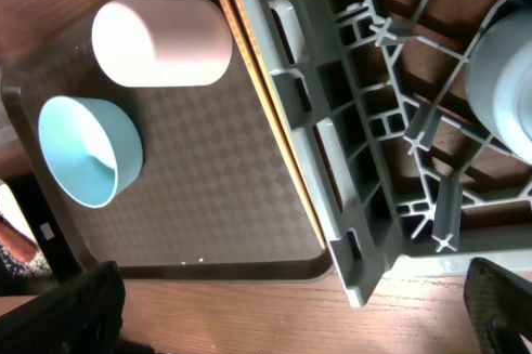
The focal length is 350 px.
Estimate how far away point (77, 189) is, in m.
0.392
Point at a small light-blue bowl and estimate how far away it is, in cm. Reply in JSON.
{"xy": [90, 142], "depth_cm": 40.9}
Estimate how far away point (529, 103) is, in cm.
12.4
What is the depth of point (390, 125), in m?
0.243
